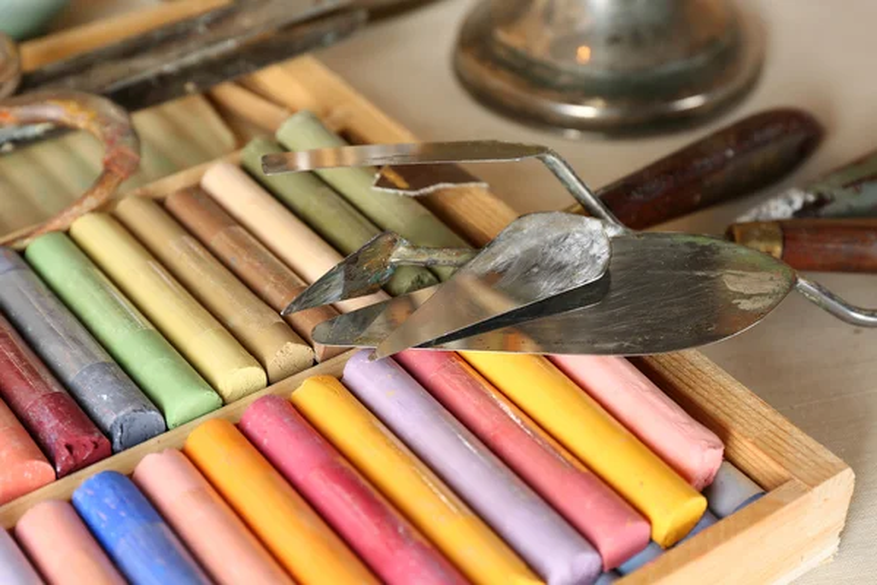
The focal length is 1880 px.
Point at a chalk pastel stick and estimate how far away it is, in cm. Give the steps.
Location: (531, 455)
Edge pixels: (411, 350), (642, 549)
Size in pixels = √((642 - 411)² + (549 - 350)²) = 305 px
Physical size ≈ 5.7 cm
Depth = focal length · physical size / size in pixels = 1880 · 5.7 / 305 = 35.1 cm
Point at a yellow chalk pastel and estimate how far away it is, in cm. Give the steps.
Location: (597, 440)
Edge pixels: (462, 353), (693, 525)
Size in pixels = √((693 - 462)² + (525 - 353)²) = 288 px
Physical size ≈ 5.4 cm
Depth = focal length · physical size / size in pixels = 1880 · 5.4 / 288 = 35.2 cm
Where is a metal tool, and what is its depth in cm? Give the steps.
Location: (611, 316)
Edge pixels: (322, 342), (791, 281)
Size in pixels = √((791 - 322)² + (342 - 281)²) = 473 px
Physical size ≈ 9.2 cm
Depth = focal length · physical size / size in pixels = 1880 · 9.2 / 473 = 36.6 cm
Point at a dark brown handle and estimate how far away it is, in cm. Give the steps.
Location: (716, 167)
Edge pixels: (579, 211), (819, 126)
Size in pixels = √((819 - 579)² + (211 - 126)²) = 255 px
Physical size ≈ 5.9 cm
Depth = focal length · physical size / size in pixels = 1880 · 5.9 / 255 = 43.5 cm
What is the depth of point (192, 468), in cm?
35.2
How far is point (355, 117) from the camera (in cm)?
45.3
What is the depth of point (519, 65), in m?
0.49
